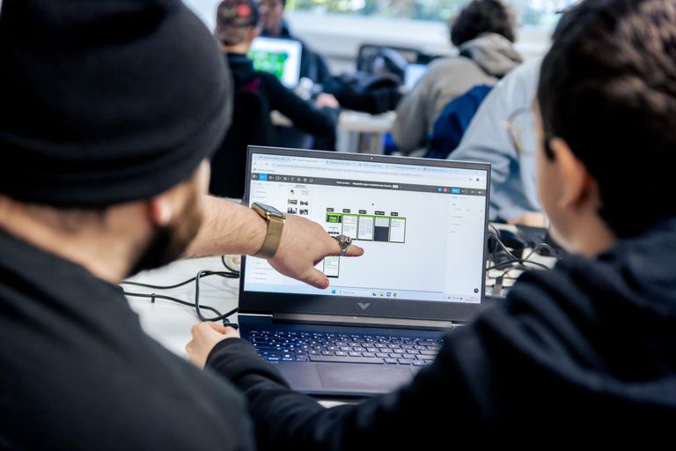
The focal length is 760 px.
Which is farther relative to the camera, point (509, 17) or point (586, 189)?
point (509, 17)

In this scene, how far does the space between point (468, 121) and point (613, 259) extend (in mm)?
2354

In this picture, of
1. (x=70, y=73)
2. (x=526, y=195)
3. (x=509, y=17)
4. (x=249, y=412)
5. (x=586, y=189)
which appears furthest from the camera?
(x=509, y=17)

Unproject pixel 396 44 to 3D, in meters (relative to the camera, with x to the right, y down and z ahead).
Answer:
(0.49, -1.50, 6.33)

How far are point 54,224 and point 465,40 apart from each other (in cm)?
325

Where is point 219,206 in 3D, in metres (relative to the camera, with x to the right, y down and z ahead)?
(-0.23, -0.04, 1.47)

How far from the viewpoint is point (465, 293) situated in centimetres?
150

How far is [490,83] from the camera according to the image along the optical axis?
3400 millimetres

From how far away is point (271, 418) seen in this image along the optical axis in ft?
3.22

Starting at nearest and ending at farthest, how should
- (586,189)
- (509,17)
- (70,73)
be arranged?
(70,73) < (586,189) < (509,17)

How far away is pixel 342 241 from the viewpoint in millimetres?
1467

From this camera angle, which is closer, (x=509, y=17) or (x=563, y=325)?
(x=563, y=325)

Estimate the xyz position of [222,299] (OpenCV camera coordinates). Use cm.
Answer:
(-24, 15, 158)

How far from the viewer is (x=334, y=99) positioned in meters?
4.65

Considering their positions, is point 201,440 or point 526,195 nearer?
point 201,440

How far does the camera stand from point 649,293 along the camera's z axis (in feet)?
2.26

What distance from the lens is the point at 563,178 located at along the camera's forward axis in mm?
818

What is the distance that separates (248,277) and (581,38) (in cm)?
86

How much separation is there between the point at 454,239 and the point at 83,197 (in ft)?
3.04

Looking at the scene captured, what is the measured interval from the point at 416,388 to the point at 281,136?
398cm

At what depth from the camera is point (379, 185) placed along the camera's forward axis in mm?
1493

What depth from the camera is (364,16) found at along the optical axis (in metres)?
6.55

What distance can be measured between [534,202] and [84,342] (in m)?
2.19
